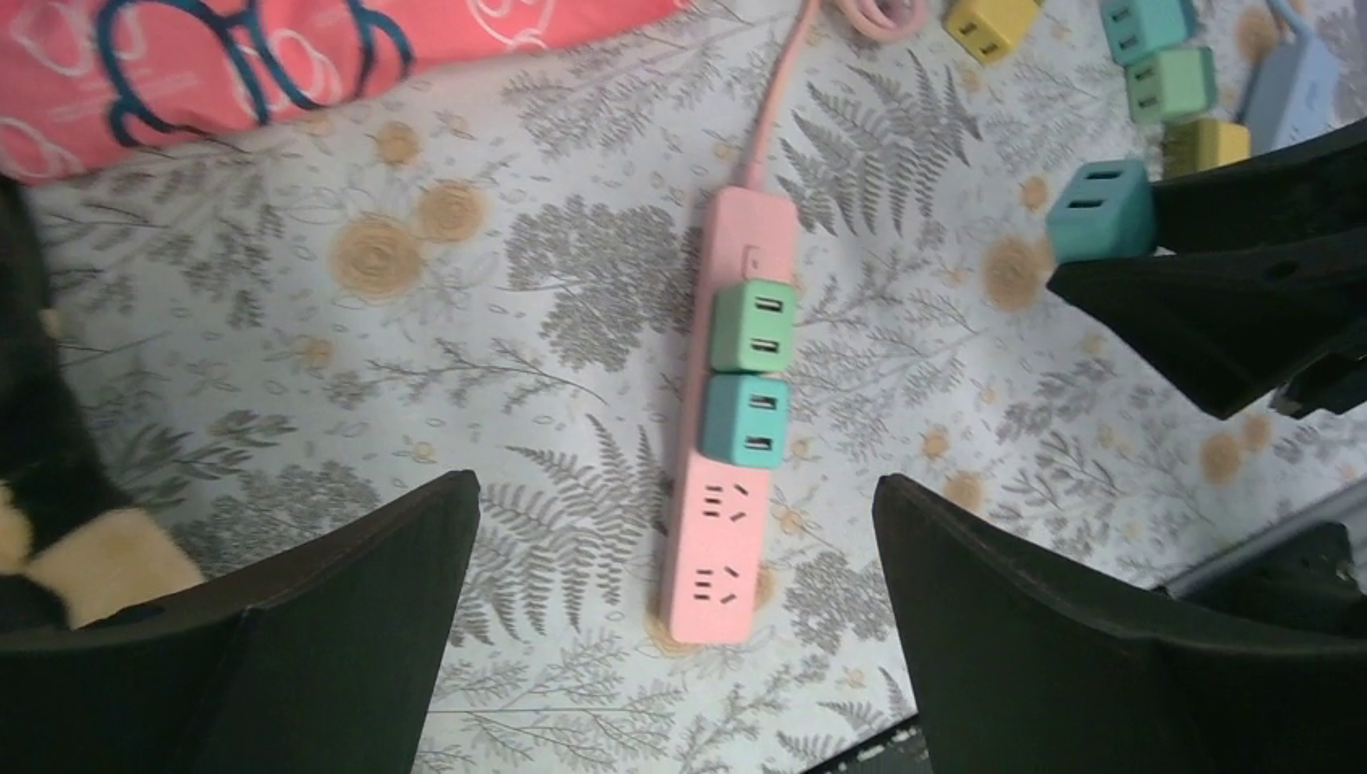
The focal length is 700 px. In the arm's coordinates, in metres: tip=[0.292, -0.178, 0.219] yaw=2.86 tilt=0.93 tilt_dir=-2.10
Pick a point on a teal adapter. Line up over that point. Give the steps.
Teal adapter: at (745, 420)
Going straight down, the gripper lands at: (551, 439)
Error right in the image ≈ 0.073 m
Error up in the image ≈ 0.011 m
Image right, in the arm's axes = (cos(yaw), sin(yaw)) = (cos(2.86), sin(2.86)) = (-0.961, 0.278)
Image up, in the arm's axes = (-sin(yaw), cos(yaw)) = (-0.278, -0.961)
Move = error right × image right + error up × image up = 0.073 × (-0.961, 0.278) + 0.011 × (-0.278, -0.961) = (-0.073, 0.010) m
Goal = tip + move = (0.292, -0.178) + (-0.073, 0.010) = (0.219, -0.168) m
Distance to move = √((-0.073)² + 0.010²) = 0.074 m
Lined up to begin with (within 0.02 m)? 0.074 ≥ 0.02, so no
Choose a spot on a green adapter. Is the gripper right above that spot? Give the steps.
Green adapter: at (752, 324)
Going straight down, the gripper lands at: (551, 439)
Error right in the image ≈ 0.076 m
Error up in the image ≈ 0.052 m
Image right, in the arm's axes = (cos(yaw), sin(yaw)) = (cos(2.86), sin(2.86)) = (-0.961, 0.278)
Image up, in the arm's axes = (-sin(yaw), cos(yaw)) = (-0.278, -0.961)
Move = error right × image right + error up × image up = 0.076 × (-0.961, 0.278) + 0.052 × (-0.278, -0.961) = (-0.087, -0.029) m
Goal = tip + move = (0.292, -0.178) + (-0.087, -0.029) = (0.205, -0.207) m
Distance to move = √((-0.087)² + (-0.029)²) = 0.092 m
Lined up (within 0.02 m)? 0.092 ≥ 0.02, so no
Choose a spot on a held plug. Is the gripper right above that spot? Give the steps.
Held plug: at (1101, 212)
Going straight down, the gripper lands at: (551, 439)
Error right in the image ≈ 0.182 m
Error up in the image ≈ 0.090 m
Image right, in the arm's axes = (cos(yaw), sin(yaw)) = (cos(2.86), sin(2.86)) = (-0.961, 0.278)
Image up, in the arm's axes = (-sin(yaw), cos(yaw)) = (-0.278, -0.961)
Move = error right × image right + error up × image up = 0.182 × (-0.961, 0.278) + 0.090 × (-0.278, -0.961) = (-0.200, -0.036) m
Goal = tip + move = (0.292, -0.178) + (-0.200, -0.036) = (0.092, -0.214) m
Distance to move = √((-0.200)² + (-0.036)²) = 0.203 m
Lined up (within 0.02 m)? 0.203 ≥ 0.02, so no
